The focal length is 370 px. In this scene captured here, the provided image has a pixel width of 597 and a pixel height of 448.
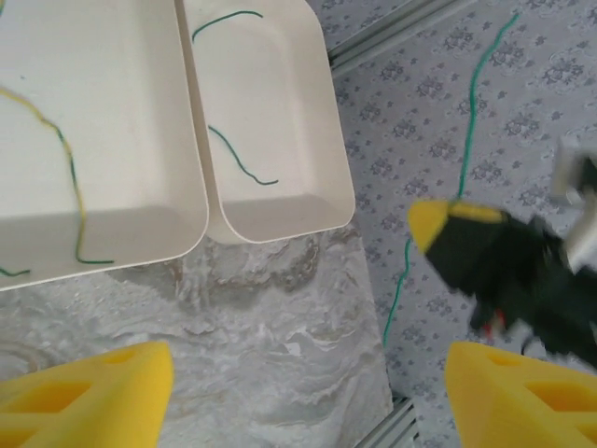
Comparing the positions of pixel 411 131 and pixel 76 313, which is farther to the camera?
pixel 411 131

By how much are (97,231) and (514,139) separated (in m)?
0.608

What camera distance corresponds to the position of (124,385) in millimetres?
72

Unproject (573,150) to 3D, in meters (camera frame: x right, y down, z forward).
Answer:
(0.158, -0.043, 0.212)

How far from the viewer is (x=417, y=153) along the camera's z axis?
697mm

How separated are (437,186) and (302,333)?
365 millimetres

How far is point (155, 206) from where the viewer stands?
420 mm

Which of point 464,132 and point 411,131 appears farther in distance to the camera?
point 411,131

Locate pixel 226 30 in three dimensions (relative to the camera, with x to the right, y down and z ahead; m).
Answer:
(-0.114, -0.287, 0.538)

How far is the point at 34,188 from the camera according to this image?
33.8cm

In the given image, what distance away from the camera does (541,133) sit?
1.835ft

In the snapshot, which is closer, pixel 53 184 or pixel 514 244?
pixel 514 244

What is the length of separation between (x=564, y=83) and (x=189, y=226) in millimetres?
566

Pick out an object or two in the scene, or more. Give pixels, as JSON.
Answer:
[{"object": "green cable", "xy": [469, 131]}]

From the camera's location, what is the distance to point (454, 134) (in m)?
0.646

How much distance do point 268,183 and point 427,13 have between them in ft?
1.372

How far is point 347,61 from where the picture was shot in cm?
76.0

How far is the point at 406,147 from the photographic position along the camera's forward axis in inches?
27.96
